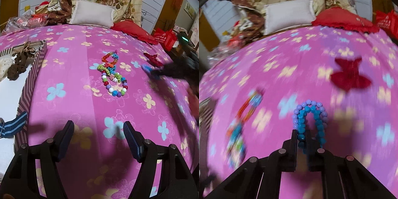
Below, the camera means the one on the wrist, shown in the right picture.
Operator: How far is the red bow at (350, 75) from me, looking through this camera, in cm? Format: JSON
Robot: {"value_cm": 15.1}
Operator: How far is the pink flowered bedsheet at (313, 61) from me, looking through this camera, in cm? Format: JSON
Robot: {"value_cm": 22.2}
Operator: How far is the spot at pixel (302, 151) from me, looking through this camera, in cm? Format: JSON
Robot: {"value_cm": 12.1}
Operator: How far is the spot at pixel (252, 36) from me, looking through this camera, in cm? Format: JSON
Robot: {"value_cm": 57.6}
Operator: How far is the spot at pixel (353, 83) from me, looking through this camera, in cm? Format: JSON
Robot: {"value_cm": 14.5}
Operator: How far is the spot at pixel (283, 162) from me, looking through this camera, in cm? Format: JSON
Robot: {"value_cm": 6.6}
